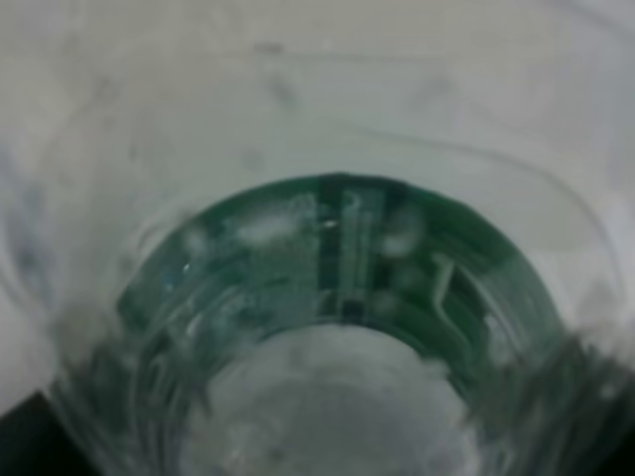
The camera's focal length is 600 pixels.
[request] How far back from the lens is pixel (609,432), in centimetres?
[reply] 10.7 cm
[request] For this image, determine the depth of pixel (599,153). Report lengths in centimetres.
[reply] 21.4 cm
[request] How far is pixel (520,108) from pixel (535,80), in centimetres?
[reply] 2.1 cm
[request] what depth is pixel (520,108) at
Report lengths in centimetres.
[reply] 22.8 cm
